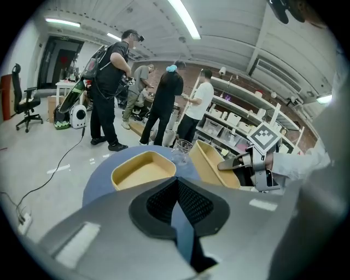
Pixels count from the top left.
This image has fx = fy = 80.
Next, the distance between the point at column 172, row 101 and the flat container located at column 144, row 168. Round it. 4 ft.
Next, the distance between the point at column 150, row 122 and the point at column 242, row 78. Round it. 9 ft.
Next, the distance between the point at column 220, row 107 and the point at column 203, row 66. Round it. 5 ft.
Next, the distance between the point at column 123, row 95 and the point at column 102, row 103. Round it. 9 ft.
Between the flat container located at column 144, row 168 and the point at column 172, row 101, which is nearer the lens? The flat container located at column 144, row 168.
